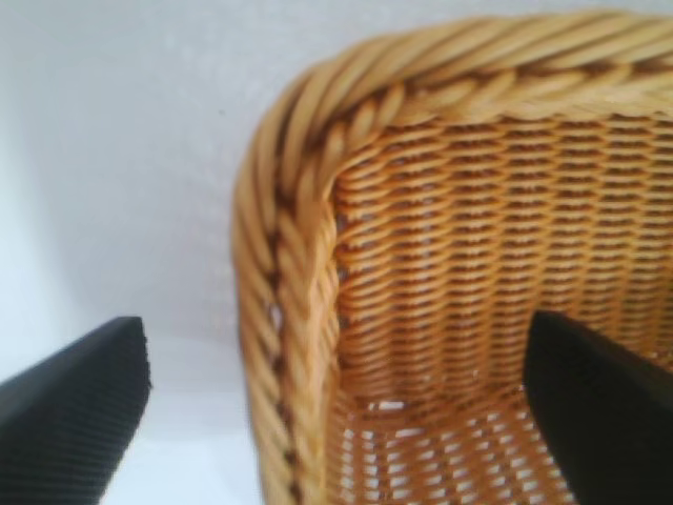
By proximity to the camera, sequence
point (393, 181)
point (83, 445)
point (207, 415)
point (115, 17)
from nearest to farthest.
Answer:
point (83, 445) → point (115, 17) → point (393, 181) → point (207, 415)

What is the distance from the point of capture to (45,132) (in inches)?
6.97

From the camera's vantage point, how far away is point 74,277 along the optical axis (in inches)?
7.82

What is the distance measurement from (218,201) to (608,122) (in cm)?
15.2

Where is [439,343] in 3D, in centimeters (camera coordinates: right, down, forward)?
(4.1, 4.6, 23.6)

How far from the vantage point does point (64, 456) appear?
0.296 ft

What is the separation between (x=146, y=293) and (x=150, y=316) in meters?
0.010

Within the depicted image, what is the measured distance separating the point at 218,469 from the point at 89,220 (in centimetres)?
12.9

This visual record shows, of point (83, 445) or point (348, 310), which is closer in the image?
point (83, 445)

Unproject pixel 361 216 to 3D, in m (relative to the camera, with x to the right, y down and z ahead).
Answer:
(0.007, -0.008, 0.202)

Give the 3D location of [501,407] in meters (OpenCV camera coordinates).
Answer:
(0.073, 0.078, 0.252)

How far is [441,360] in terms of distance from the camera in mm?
240

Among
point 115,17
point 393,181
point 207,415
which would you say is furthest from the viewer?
point 207,415

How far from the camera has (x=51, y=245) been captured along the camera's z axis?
0.192 metres

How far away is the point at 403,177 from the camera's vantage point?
0.657 ft

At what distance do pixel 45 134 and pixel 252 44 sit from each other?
7.3cm

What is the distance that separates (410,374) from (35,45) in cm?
18.5

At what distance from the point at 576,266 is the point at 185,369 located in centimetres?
17.1

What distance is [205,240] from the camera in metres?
0.205

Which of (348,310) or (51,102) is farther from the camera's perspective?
(348,310)

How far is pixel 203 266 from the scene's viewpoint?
0.687ft

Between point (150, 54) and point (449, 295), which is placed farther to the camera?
point (449, 295)

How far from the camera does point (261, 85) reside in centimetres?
18.8
